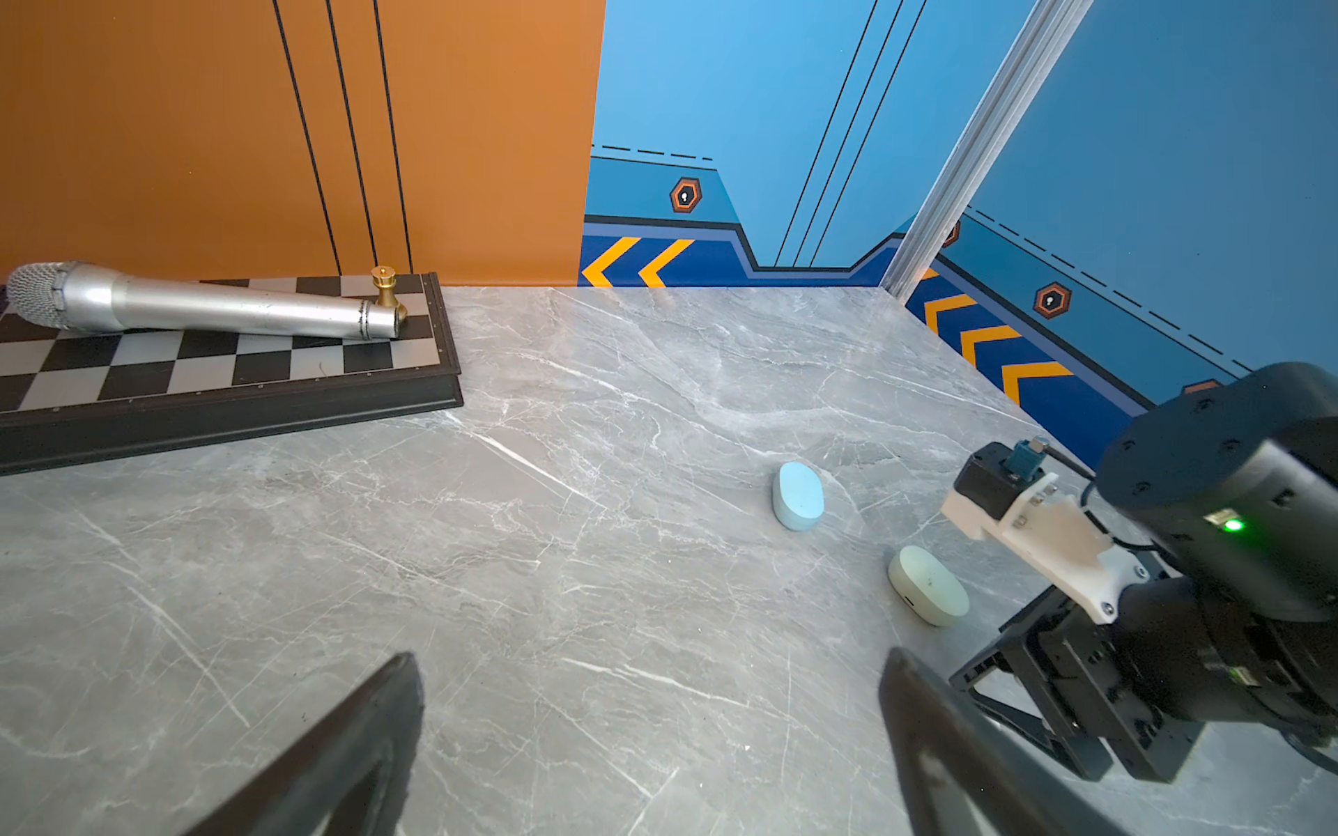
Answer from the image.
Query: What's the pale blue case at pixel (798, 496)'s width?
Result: about 4.7 cm
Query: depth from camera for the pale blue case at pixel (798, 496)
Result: about 41.0 cm
